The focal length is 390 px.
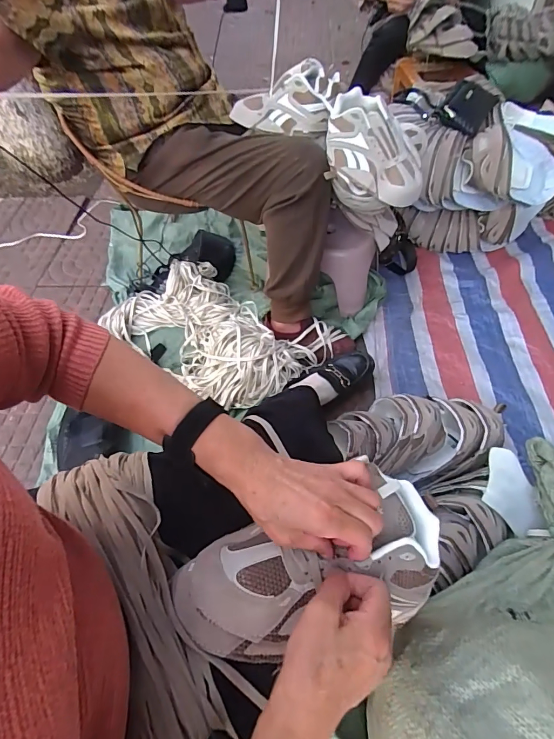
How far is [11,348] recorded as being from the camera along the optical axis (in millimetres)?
283

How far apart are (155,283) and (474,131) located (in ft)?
3.05

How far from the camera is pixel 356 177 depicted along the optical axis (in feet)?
2.39

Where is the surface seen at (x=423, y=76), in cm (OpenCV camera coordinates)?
(48.7, -97.3, 125.3)

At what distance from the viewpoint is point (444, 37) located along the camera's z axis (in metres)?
1.11

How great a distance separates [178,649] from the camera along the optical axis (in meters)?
0.34

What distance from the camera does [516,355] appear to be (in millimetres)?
914

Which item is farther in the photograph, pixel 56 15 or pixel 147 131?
pixel 147 131

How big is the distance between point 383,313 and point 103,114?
2.586ft

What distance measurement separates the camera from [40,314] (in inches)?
12.48

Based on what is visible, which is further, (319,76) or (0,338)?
(319,76)

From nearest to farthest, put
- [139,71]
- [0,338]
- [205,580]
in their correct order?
[0,338]
[205,580]
[139,71]

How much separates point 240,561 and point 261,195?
28.12 inches

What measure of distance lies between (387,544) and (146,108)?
871 millimetres

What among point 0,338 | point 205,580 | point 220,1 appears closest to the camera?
point 0,338

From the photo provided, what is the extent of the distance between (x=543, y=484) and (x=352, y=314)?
61.0 cm

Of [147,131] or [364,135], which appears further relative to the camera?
[147,131]

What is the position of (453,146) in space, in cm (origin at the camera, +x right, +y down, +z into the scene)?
(43.1, -54.3, 92.1)

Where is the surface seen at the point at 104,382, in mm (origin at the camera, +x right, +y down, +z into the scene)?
(-149, 11, 335)

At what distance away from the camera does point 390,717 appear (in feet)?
1.27

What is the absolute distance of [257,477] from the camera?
33.4 cm

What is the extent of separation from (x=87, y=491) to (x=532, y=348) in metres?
1.00

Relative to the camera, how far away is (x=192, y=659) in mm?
339
